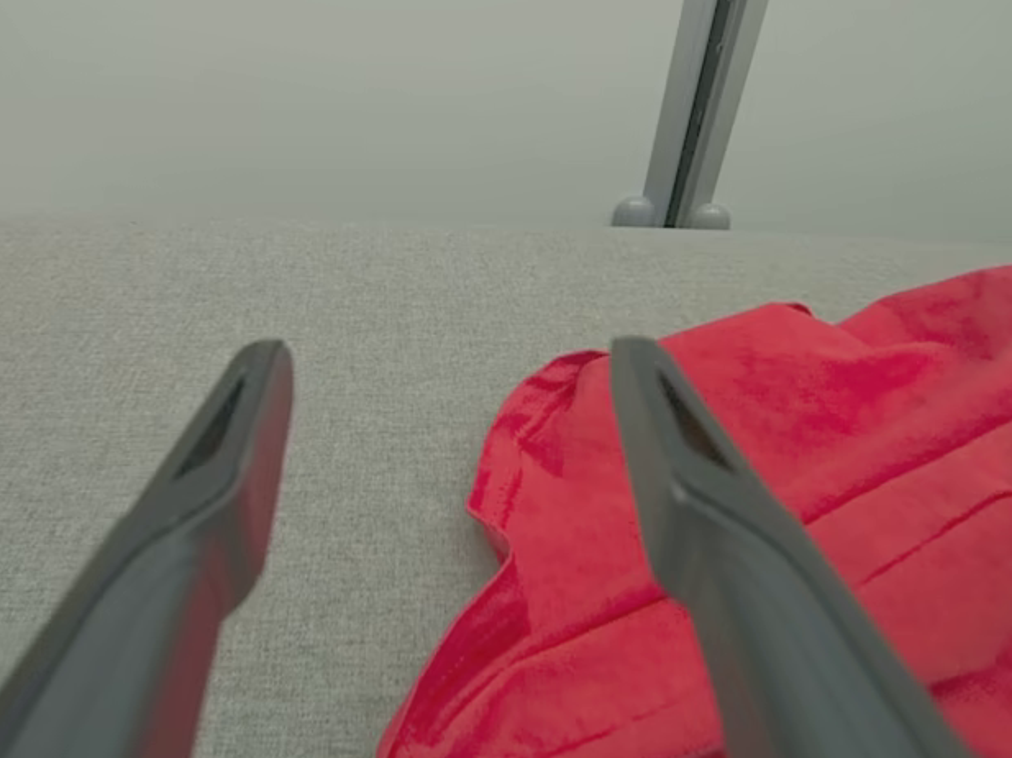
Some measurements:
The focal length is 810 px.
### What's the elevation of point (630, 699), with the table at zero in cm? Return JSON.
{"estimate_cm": 2.0}

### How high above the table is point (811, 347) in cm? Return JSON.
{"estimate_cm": 4.0}

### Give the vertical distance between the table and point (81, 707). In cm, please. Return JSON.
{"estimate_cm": 13.6}

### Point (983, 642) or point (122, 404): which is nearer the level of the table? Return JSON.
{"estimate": "point (122, 404)"}

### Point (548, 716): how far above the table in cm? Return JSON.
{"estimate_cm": 1.8}

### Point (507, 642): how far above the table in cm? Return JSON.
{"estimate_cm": 1.8}

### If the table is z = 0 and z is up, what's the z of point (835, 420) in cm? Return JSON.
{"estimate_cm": 2.6}

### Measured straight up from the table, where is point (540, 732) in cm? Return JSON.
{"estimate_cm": 1.7}

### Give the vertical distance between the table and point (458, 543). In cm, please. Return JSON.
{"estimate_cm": 0.0}

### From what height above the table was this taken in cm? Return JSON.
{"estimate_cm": 19.4}

